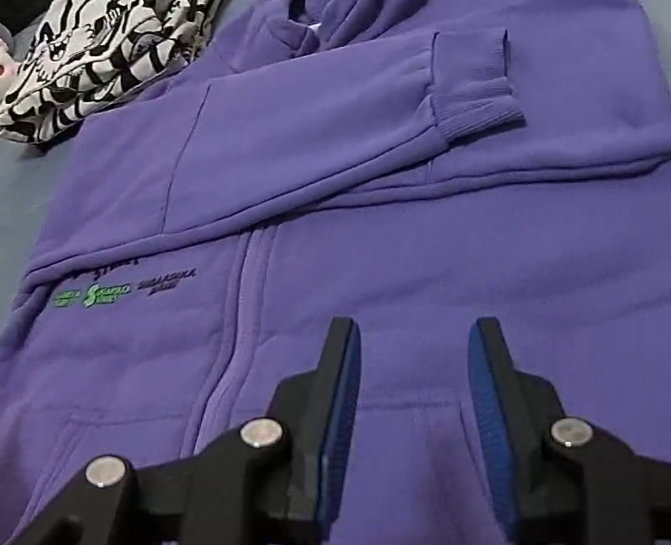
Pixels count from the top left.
The distance between the lens and the spot at (616, 275) is 20 cm.
Measured point to point, the spot at (328, 141) and the ribbed cuff located at (475, 84) are 9 cm apart.
From the lens, the spot at (120, 271) is about 34 cm away.
Of the spot at (56, 20) and the spot at (328, 141), the camera is farther from the spot at (56, 20).
